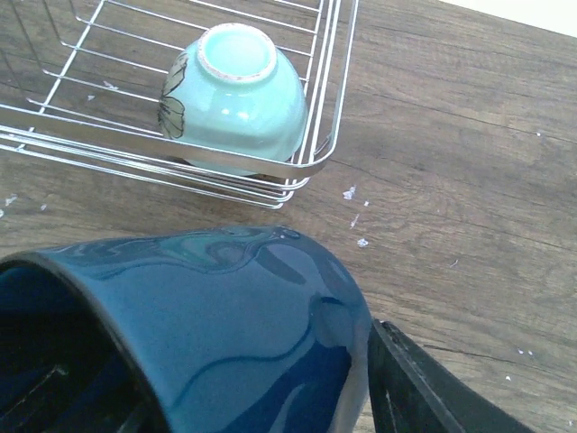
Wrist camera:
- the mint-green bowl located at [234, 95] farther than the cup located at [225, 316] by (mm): 153
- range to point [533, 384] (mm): 270
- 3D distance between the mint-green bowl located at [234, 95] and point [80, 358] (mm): 176
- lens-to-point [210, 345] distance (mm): 68
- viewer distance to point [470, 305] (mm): 286
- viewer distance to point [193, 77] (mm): 231
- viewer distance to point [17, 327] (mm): 87
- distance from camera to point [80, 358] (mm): 102
